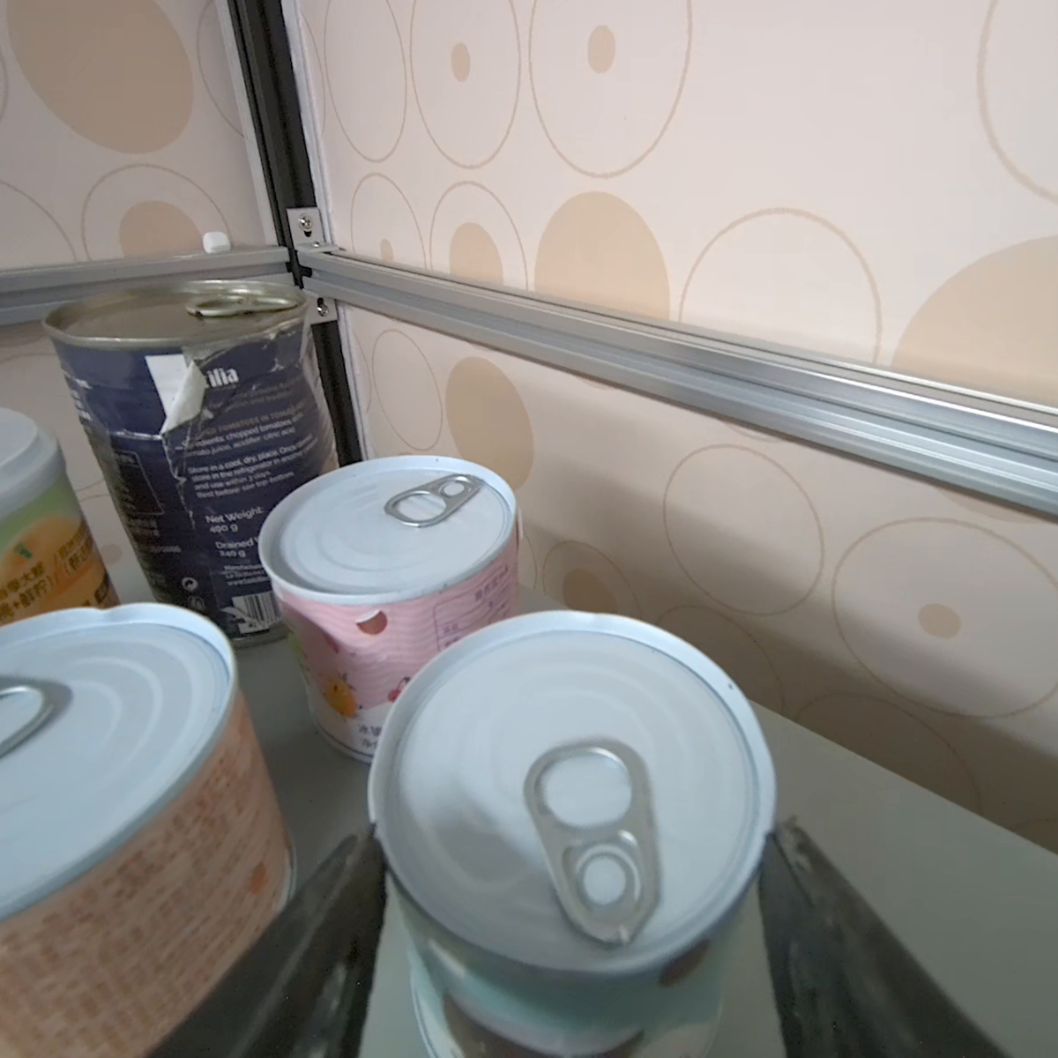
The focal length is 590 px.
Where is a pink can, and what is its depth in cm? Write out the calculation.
Position in the image: (388, 548)
Endpoints: (298, 658), (487, 469)
Size in the image = sqrt((487 - 298)^2 + (658 - 469)^2) = 267 px
Real size: about 7.9 cm
Distance = focal length * real size / size in the image = 590 * 7.9 / 267 = 17.5 cm
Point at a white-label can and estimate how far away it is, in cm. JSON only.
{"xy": [560, 725], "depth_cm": 11.3}
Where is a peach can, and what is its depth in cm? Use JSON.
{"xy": [4, 778], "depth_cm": 10.4}
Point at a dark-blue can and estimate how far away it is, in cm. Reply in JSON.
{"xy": [189, 412], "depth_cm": 17.3}
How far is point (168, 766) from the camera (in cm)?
10.6
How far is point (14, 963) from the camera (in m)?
0.090
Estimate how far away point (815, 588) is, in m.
0.329
